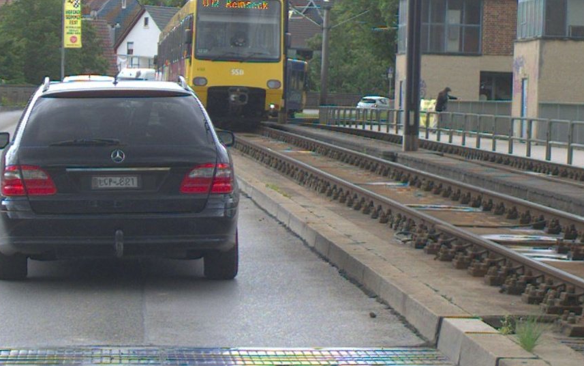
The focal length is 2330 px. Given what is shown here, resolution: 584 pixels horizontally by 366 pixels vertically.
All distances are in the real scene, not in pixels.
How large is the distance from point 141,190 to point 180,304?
35.6 inches

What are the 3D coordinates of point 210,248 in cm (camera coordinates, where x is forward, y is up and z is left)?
(1583, -44, 55)

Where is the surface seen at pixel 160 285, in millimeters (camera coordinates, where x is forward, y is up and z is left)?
(16705, -730, 939)

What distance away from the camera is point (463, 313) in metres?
13.4

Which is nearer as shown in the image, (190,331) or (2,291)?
(190,331)

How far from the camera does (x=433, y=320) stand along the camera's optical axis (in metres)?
13.8

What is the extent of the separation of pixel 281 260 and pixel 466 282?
405cm

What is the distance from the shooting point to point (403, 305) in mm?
15170

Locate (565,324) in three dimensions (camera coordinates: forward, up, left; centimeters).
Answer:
(1397, -83, -161)

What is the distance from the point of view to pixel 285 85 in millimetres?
62349

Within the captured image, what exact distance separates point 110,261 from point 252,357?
343cm

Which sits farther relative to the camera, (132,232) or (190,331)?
(132,232)

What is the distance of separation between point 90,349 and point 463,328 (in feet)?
6.68

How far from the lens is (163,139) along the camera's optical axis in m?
15.9

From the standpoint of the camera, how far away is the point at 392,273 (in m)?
16.2

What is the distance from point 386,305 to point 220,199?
138cm

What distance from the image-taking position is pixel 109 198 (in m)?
15.6

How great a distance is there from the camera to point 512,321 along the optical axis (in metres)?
13.2

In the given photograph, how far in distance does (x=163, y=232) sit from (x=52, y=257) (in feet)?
3.06

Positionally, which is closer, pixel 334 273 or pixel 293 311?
pixel 293 311

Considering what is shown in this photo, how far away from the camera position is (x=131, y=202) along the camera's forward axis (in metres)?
15.6

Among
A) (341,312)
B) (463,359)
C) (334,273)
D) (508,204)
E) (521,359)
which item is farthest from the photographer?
(508,204)

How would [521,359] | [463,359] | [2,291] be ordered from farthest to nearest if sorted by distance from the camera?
[2,291] → [463,359] → [521,359]
